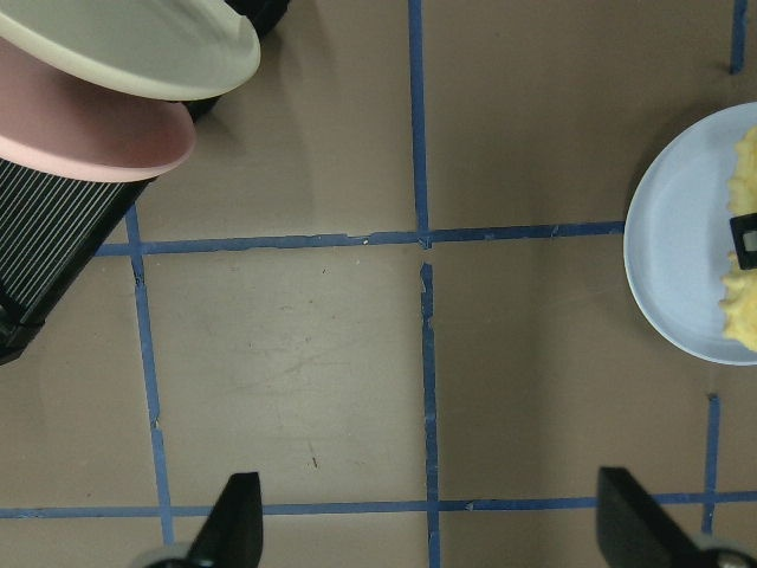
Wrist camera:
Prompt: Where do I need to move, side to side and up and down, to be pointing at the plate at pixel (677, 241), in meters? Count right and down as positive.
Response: (+0.221, -0.061)

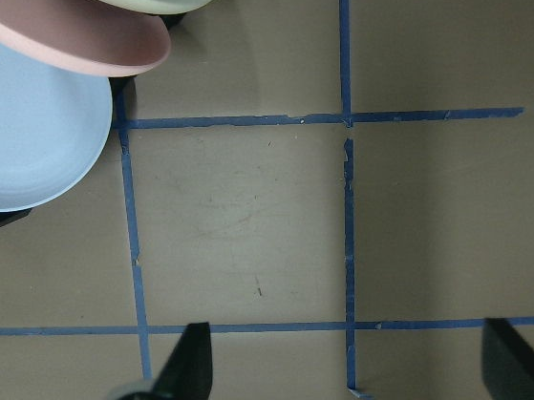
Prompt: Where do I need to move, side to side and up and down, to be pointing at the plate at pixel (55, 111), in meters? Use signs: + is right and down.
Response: (-0.269, -0.086)

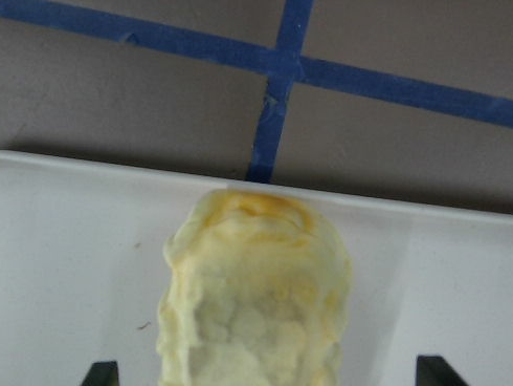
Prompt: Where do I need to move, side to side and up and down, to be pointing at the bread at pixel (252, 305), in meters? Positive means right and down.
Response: (-0.003, -0.019)

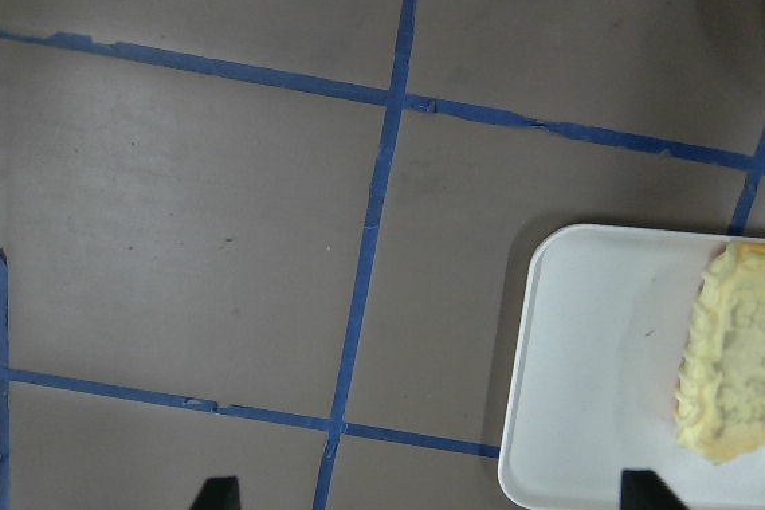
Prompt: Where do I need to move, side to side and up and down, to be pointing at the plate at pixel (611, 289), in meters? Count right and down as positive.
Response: (+0.144, -0.010)

